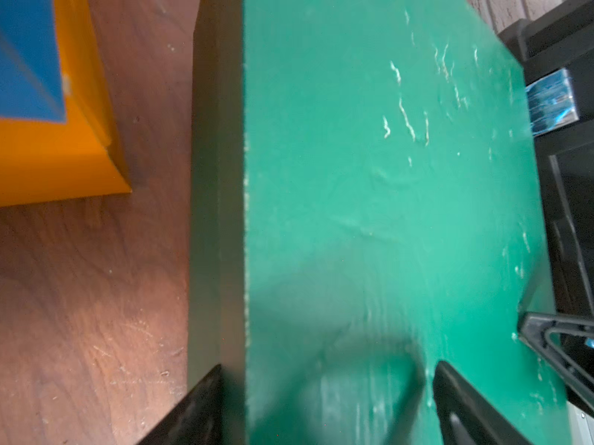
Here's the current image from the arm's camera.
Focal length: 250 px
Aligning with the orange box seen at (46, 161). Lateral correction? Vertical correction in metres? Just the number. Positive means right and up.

(-0.11, +0.07)

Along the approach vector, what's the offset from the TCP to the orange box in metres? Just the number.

0.03

